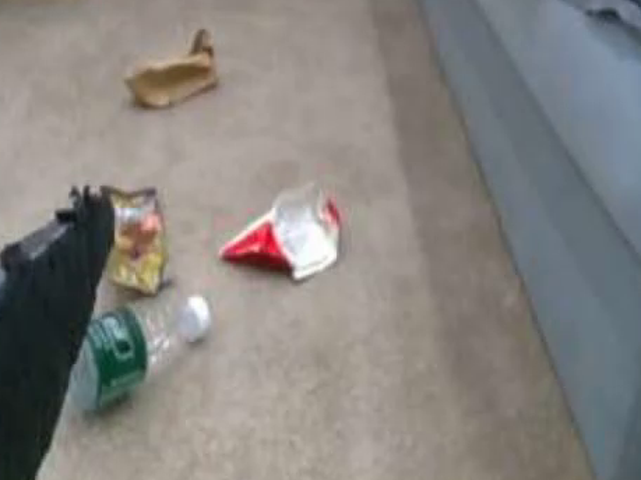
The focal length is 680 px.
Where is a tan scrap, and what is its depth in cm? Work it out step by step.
Position in the image: (171, 77)
Opposite edges: (131, 93), (214, 54)
Span in pixels = √((214 - 131)² + (93 - 54)²) = 92 px
Real span ≈ 16.1 cm
Distance from the camera = focal length · real span / span in pixels = 680 · 16.1 / 92 = 119.0 cm
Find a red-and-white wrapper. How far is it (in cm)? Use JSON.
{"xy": [286, 230], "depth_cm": 85.2}
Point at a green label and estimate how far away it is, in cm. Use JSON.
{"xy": [134, 343], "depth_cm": 63.4}
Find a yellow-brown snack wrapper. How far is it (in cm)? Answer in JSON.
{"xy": [137, 239], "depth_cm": 84.6}
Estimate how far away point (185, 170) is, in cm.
100.2
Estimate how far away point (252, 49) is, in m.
1.404
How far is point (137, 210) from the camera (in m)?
0.892
